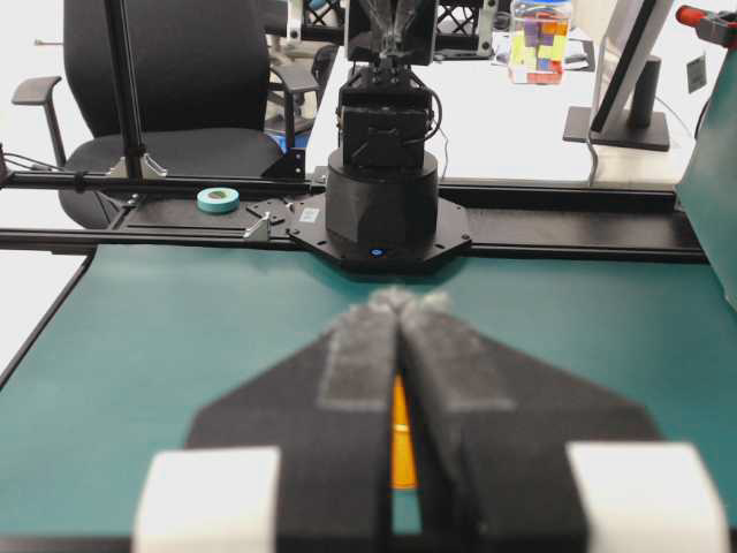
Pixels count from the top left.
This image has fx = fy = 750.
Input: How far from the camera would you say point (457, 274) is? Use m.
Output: Looks like 0.759 m.
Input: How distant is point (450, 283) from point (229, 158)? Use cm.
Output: Best guess: 103.9 cm.
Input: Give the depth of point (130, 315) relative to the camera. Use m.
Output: 0.684 m, roughly.
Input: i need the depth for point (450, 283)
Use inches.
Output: Depth: 29.2 in.
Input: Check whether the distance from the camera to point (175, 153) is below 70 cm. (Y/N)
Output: N
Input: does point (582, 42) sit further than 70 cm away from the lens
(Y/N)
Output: Y
